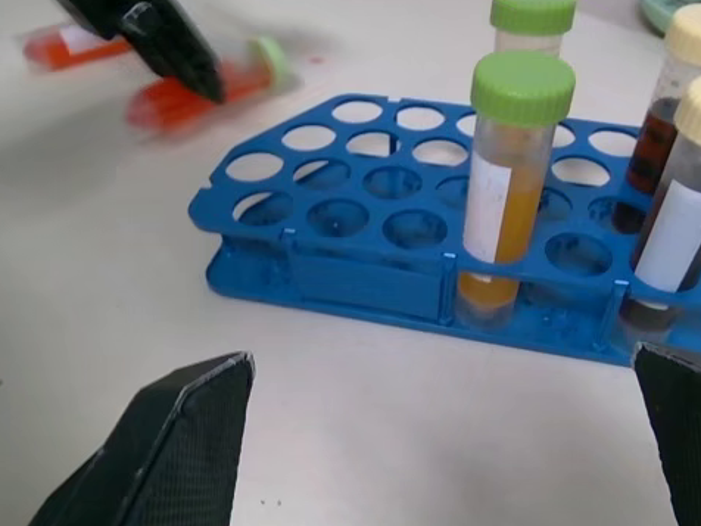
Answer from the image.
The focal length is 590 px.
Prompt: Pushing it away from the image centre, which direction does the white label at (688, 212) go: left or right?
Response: right

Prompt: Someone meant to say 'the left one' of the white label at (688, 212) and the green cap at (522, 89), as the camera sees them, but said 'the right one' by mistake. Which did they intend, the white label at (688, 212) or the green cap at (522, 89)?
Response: the green cap

